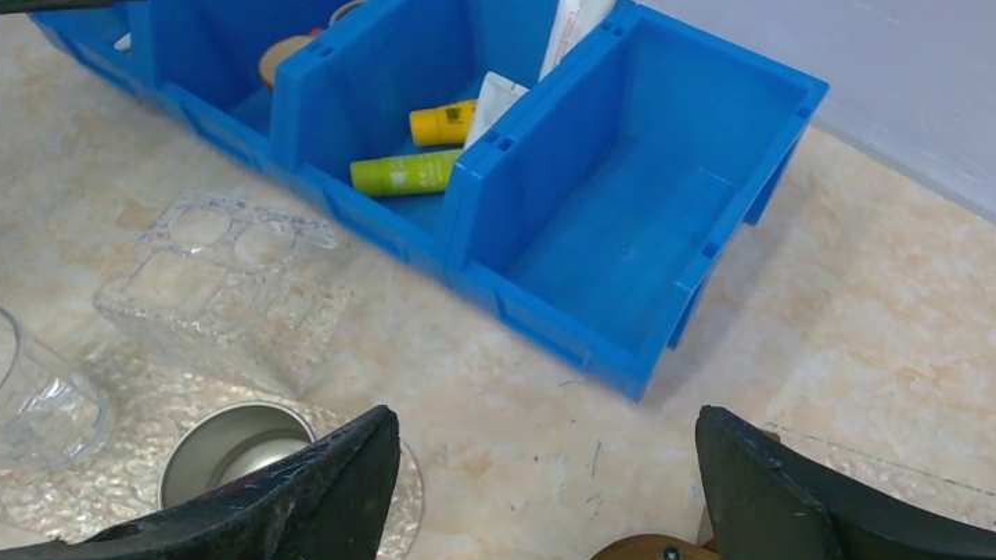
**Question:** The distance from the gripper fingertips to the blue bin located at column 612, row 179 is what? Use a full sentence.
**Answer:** Measured at the fingertips, my distance to the blue bin located at column 612, row 179 is 38.5 cm.

